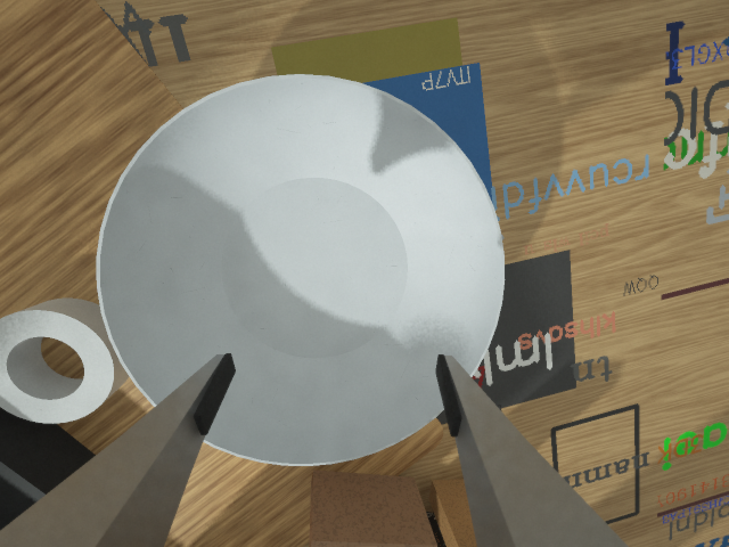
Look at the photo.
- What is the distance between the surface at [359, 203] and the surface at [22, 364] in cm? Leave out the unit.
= 18.1
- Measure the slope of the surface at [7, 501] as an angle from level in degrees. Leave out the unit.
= 0
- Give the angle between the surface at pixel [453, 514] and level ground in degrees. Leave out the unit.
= 90
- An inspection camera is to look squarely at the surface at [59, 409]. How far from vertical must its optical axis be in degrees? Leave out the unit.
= 0
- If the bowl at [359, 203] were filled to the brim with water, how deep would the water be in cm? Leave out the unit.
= 4.2
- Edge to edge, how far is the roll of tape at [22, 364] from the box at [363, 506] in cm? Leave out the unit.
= 12.0
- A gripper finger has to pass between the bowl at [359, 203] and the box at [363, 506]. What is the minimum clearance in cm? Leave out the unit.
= 4.7
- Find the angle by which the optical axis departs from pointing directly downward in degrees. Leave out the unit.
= 14
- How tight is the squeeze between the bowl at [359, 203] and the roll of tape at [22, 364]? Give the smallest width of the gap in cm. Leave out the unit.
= 3.0
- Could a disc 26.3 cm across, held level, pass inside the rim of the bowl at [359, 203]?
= No
